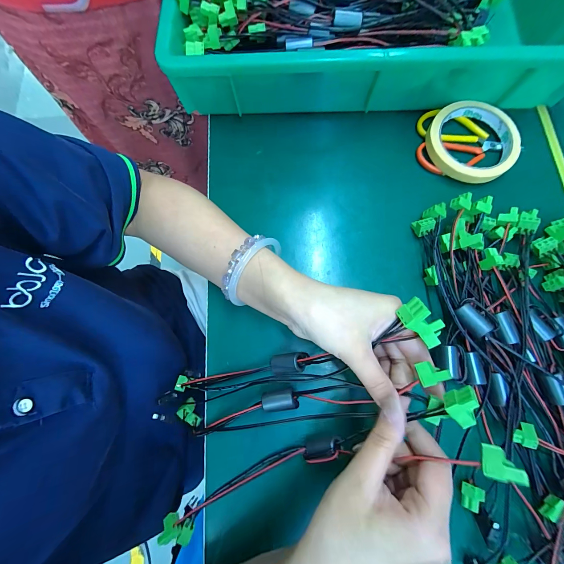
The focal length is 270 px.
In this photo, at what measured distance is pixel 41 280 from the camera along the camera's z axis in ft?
0.585

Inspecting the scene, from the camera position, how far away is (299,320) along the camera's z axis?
7.46 inches

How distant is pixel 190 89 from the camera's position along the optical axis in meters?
0.280

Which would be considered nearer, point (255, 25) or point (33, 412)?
point (33, 412)

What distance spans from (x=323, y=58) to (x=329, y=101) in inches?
2.46

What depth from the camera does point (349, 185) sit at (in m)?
0.304

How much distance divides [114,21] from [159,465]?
0.551 meters

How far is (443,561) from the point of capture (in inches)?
5.39

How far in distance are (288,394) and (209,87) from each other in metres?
0.313

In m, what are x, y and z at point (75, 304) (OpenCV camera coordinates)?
(-0.159, 0.017, 0.208)

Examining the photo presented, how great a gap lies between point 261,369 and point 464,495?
0.197 metres

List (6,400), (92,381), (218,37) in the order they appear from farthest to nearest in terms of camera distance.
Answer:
(218,37) > (92,381) > (6,400)

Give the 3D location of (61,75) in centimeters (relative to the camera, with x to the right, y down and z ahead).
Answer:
(-31.8, -29.9, 38.5)

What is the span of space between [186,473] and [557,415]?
0.409 meters

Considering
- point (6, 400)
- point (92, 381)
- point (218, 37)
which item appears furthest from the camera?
point (218, 37)

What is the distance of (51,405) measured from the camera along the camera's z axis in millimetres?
188

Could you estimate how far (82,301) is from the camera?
213mm

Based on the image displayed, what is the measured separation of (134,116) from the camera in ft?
1.517

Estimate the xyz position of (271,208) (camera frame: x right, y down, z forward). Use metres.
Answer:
(-0.011, -0.083, 0.300)

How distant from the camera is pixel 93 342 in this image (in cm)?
22.3

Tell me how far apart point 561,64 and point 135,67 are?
1.682 ft

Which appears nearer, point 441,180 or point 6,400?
point 6,400

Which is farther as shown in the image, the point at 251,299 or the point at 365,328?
the point at 251,299
